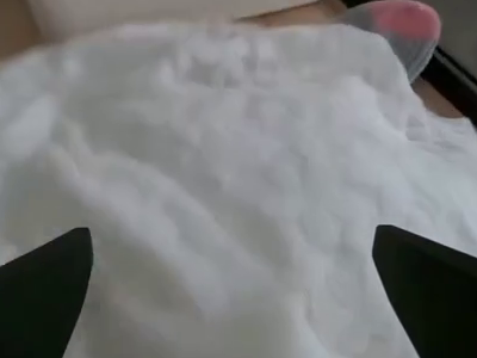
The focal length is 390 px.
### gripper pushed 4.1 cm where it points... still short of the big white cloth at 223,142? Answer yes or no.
yes

